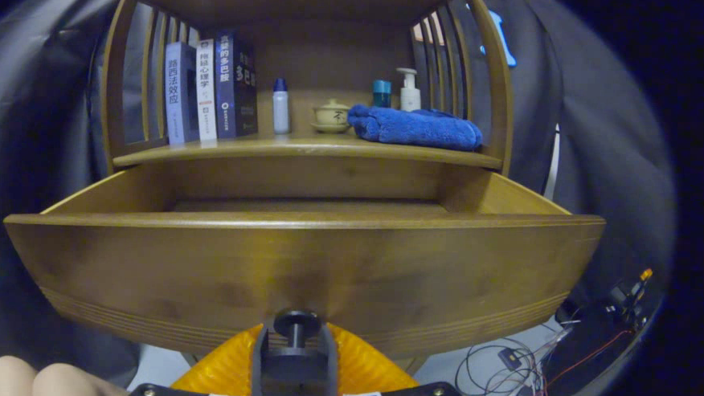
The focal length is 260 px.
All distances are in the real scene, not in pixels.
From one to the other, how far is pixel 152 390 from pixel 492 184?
0.388 meters

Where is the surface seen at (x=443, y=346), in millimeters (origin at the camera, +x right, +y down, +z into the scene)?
(80, 129, 169)

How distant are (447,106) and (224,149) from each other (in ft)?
1.324

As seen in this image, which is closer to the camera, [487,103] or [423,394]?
[423,394]

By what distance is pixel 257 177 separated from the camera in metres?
0.401

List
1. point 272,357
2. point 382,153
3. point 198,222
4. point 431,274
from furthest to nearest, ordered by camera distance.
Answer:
point 382,153 → point 431,274 → point 198,222 → point 272,357

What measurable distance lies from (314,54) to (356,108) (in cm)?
25.9

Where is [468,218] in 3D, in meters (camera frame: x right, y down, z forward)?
(0.069, 0.012, 0.144)

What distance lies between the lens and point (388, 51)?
0.556 meters

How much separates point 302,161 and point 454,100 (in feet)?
0.981

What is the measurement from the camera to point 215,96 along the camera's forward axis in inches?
16.36

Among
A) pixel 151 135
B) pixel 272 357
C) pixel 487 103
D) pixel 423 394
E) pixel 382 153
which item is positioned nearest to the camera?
pixel 423 394

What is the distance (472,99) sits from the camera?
1.241 feet

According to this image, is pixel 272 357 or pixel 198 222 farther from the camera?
pixel 198 222

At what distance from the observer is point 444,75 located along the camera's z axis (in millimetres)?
442

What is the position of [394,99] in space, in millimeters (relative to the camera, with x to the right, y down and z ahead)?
(111, -275, 595)

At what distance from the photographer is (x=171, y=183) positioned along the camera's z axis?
0.370 m

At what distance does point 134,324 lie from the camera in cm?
12.3

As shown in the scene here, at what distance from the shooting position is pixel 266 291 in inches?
5.23

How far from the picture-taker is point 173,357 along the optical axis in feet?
2.110

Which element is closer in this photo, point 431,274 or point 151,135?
point 431,274

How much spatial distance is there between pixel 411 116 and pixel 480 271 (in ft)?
0.830

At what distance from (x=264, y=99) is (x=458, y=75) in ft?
1.415
